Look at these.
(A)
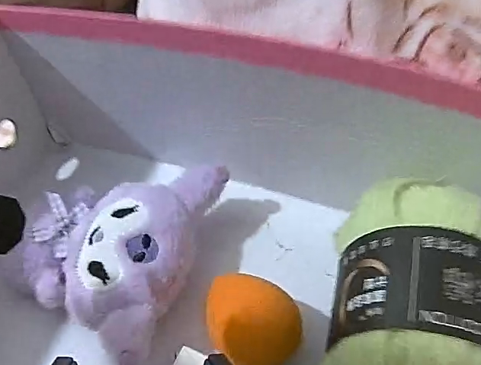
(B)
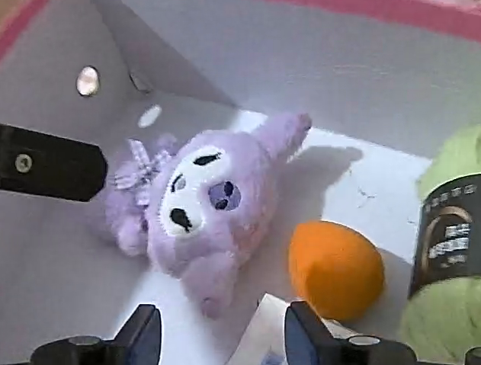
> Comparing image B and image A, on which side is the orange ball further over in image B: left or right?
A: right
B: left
A
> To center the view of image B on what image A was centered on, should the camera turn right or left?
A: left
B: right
B
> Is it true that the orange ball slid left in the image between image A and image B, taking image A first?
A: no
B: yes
A
